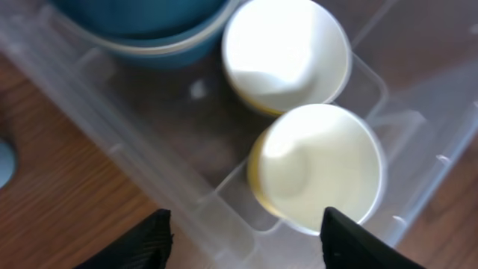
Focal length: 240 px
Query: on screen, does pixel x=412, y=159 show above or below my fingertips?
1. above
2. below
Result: 1
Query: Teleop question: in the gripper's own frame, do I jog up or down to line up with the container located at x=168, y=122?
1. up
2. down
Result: 2
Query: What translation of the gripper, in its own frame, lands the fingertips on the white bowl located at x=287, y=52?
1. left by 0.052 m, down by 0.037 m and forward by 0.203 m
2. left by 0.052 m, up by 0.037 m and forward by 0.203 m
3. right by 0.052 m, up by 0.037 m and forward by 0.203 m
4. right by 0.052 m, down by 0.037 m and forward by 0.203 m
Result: 3
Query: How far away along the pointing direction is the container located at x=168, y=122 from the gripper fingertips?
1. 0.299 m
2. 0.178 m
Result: 2
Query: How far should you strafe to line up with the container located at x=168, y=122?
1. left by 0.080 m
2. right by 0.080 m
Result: 1
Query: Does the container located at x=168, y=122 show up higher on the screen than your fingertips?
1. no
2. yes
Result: 2
